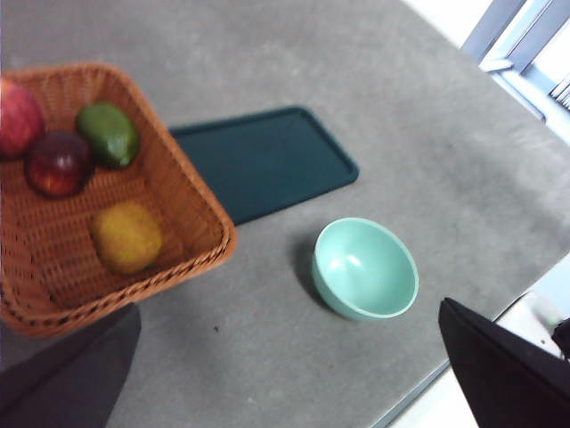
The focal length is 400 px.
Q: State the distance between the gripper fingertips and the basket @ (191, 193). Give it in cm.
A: It measures 31.0 cm.
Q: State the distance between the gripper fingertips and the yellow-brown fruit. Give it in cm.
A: It measures 28.0 cm.
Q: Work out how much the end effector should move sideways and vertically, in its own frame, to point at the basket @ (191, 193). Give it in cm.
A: Move 10.3 cm to the left and 5.2 cm down.
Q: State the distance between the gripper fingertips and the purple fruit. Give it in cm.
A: It measures 33.9 cm.
